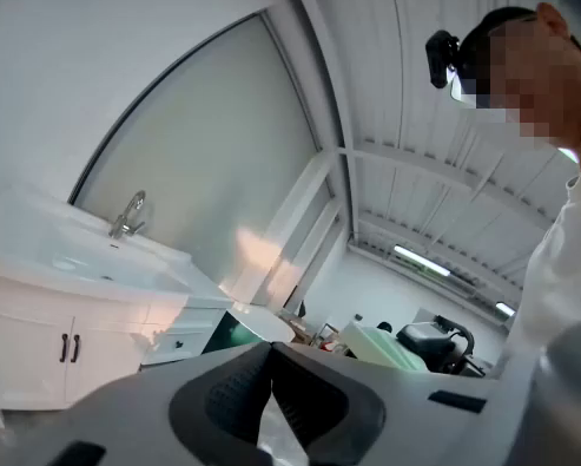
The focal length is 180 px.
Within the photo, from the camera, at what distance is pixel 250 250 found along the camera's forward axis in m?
1.797

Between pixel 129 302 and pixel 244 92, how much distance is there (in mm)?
1450

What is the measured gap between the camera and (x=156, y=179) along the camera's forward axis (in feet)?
2.808

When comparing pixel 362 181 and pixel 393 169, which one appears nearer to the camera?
pixel 393 169

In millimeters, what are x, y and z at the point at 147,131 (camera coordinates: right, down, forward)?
(-739, -577, 727)

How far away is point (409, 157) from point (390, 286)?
3157 millimetres

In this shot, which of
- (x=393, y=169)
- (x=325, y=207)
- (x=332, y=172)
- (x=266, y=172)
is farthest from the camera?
(x=325, y=207)

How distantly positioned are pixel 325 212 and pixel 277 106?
5.894ft

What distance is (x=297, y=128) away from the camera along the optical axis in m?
1.739

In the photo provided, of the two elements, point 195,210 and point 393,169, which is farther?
point 393,169

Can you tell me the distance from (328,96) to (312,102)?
178 millimetres

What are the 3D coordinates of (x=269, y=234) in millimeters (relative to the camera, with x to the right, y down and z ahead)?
(-228, 10, 1913)

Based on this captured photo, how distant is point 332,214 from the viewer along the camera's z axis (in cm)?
287.1

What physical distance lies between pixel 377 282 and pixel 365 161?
2932mm

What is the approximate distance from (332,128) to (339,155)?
425 millimetres

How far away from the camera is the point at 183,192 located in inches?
40.41

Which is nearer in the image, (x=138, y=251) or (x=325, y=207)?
(x=138, y=251)

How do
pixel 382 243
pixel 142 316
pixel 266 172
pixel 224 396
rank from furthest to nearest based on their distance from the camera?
1. pixel 382 243
2. pixel 266 172
3. pixel 142 316
4. pixel 224 396

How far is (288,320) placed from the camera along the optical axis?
6.814ft

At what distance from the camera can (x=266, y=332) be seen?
1359 millimetres

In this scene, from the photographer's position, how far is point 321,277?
357.6cm

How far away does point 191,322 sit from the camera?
638 millimetres

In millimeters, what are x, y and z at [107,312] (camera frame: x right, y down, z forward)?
(-531, 217, 328)
